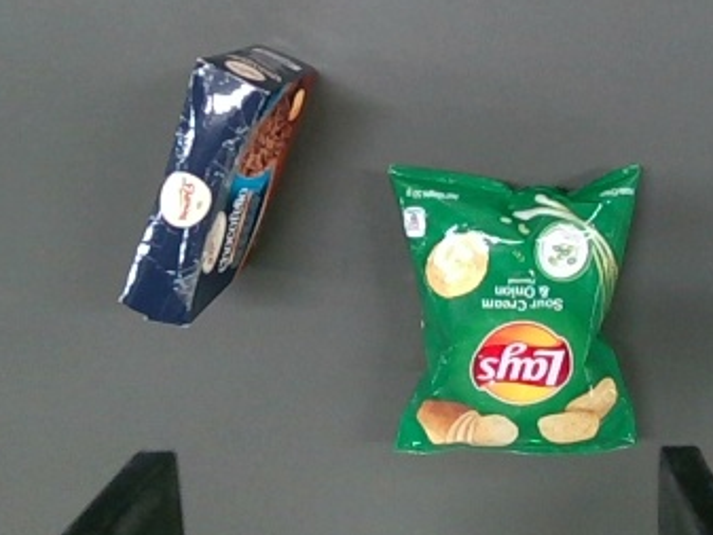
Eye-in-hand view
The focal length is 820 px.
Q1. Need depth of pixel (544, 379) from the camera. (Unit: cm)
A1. The depth is 52.2 cm.

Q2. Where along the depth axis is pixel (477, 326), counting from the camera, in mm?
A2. Pixel (477, 326) sits about 519 mm away.

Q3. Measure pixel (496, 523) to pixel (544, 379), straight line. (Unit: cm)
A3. Around 16.1 cm, point to point.

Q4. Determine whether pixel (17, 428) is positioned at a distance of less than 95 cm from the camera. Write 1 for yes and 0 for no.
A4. 1

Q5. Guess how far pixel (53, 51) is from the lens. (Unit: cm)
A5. The depth is 56.2 cm.

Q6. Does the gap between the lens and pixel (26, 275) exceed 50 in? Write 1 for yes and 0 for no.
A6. 0

